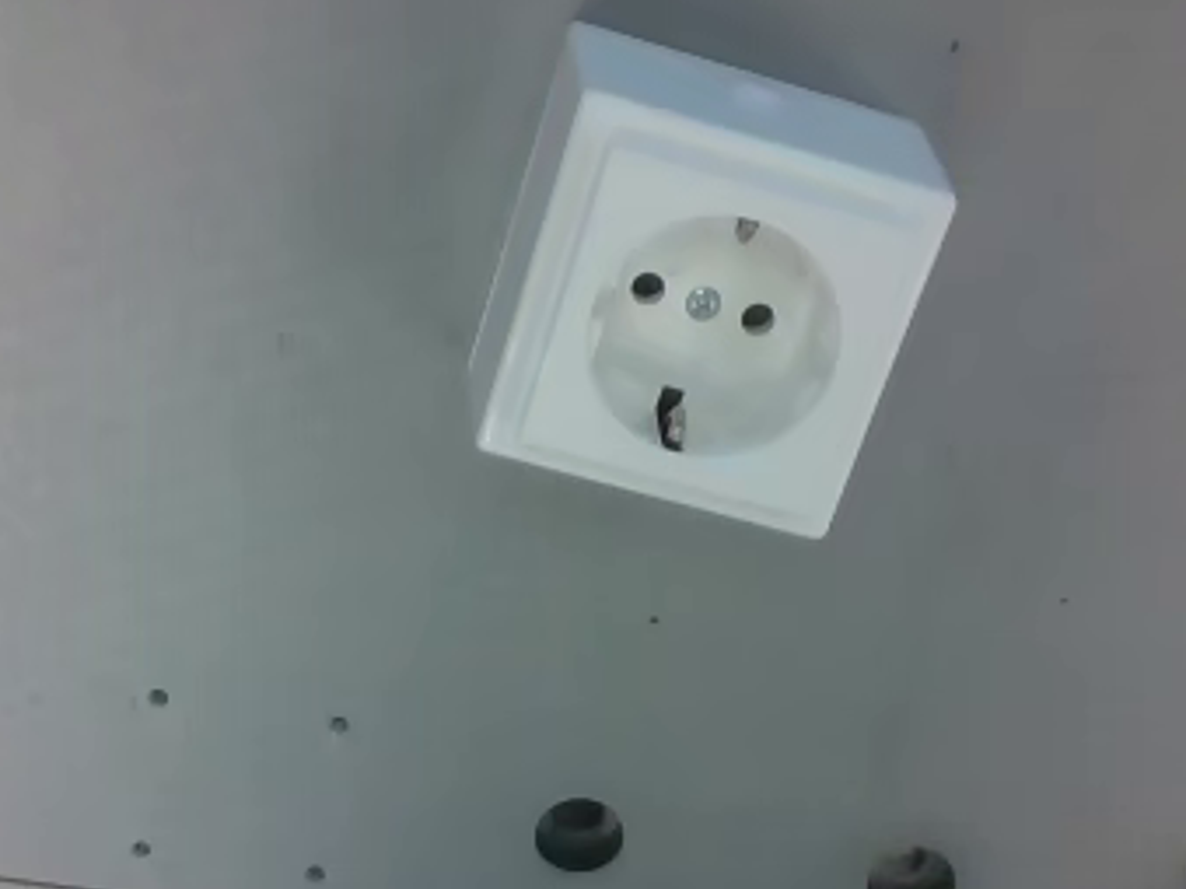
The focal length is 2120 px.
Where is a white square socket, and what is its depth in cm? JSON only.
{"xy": [722, 246], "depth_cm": 33.6}
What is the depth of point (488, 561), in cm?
40.5
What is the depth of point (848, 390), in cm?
33.6
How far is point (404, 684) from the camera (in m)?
0.418
